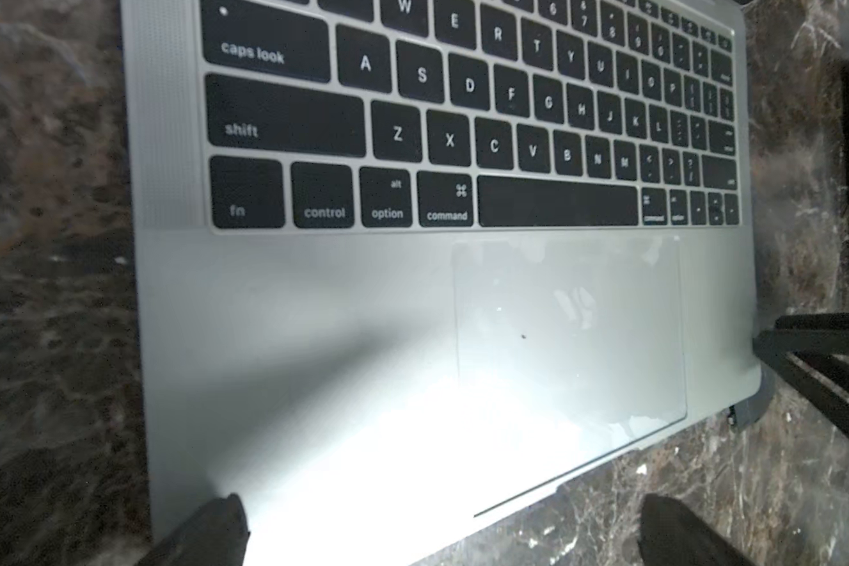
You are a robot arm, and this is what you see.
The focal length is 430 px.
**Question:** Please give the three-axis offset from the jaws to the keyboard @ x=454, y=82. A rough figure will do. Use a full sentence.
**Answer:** The hand-frame displacement from the fingertips to the keyboard @ x=454, y=82 is 0.00 metres to the right, 0.08 metres up and 0.09 metres forward.

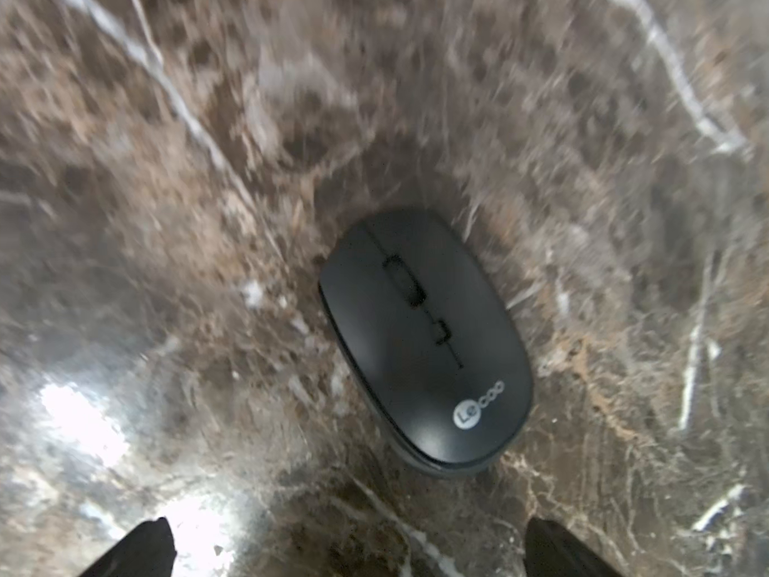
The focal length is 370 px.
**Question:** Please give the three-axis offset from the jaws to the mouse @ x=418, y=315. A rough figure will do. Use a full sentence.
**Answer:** The hand-frame displacement from the fingertips to the mouse @ x=418, y=315 is 0.02 metres to the right, 0.03 metres up and 0.05 metres forward.

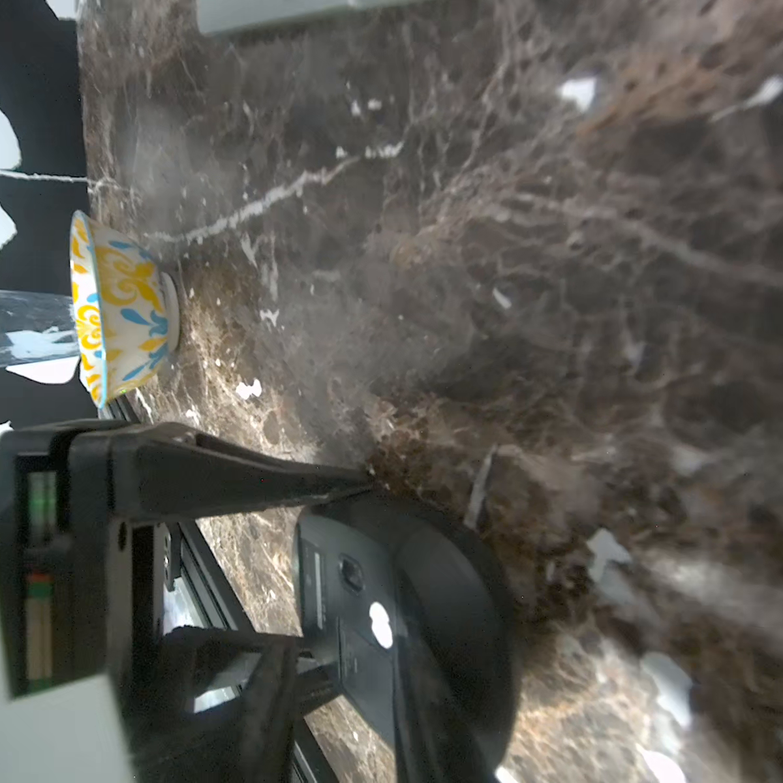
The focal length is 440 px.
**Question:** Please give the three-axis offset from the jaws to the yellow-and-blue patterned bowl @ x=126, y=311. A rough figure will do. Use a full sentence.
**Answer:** The hand-frame displacement from the fingertips to the yellow-and-blue patterned bowl @ x=126, y=311 is 0.13 metres to the left, 0.02 metres up and 0.19 metres forward.

